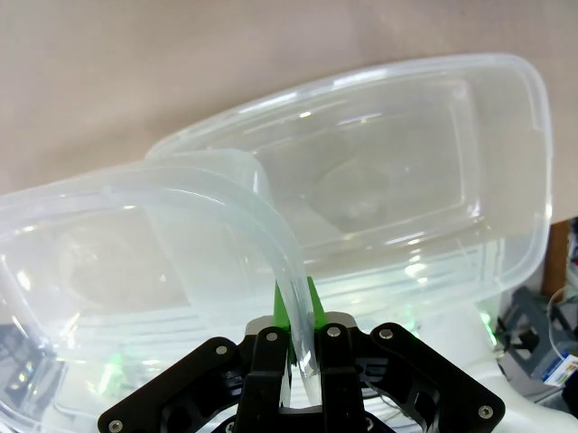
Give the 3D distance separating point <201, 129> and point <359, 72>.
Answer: 160 mm
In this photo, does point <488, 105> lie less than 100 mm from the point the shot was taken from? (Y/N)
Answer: N
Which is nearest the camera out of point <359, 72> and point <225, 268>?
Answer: point <359, 72>
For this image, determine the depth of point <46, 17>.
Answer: 242 mm
